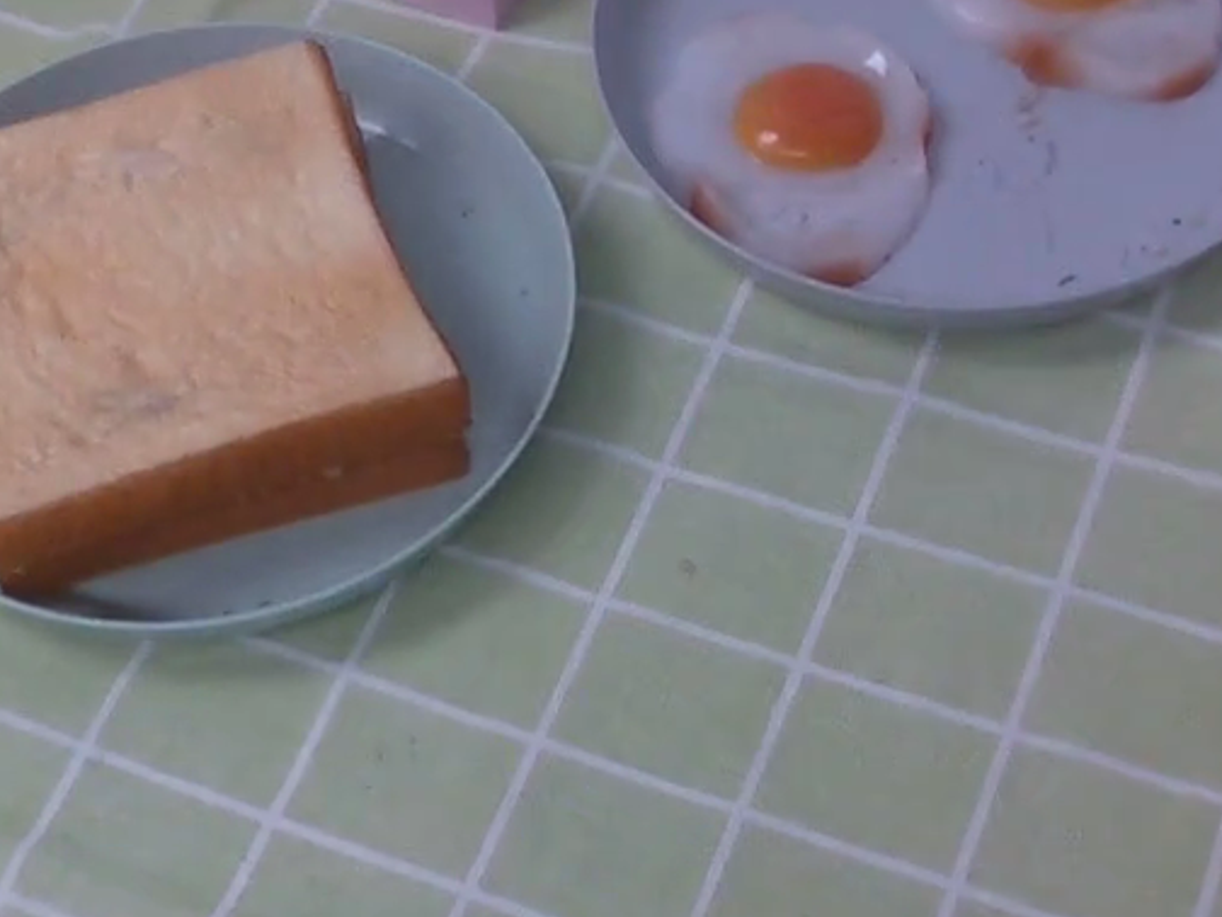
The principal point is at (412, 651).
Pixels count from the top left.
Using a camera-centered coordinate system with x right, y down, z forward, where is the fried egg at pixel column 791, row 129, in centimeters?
9.7, -13.3, 56.1
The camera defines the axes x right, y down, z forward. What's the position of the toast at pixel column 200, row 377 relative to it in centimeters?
-4.9, -6.3, 50.5
